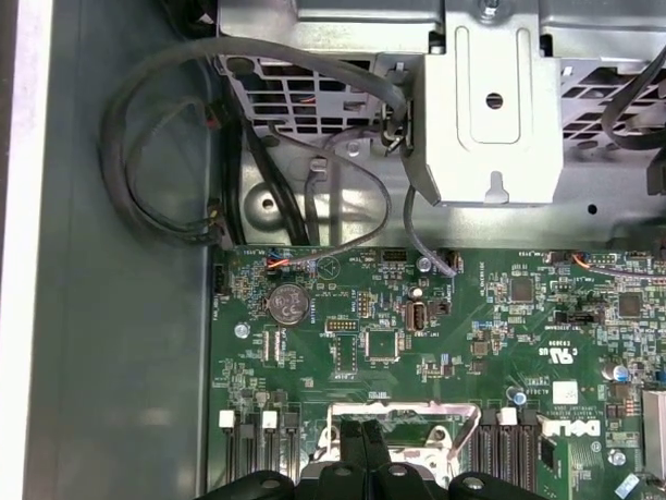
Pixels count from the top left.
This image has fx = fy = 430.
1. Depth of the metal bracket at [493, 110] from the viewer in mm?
About 149 millimetres
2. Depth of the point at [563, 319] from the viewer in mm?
About 223 millimetres
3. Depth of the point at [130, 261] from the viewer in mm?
About 138 millimetres
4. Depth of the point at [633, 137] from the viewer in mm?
About 201 millimetres
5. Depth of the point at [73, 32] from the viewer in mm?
About 107 millimetres
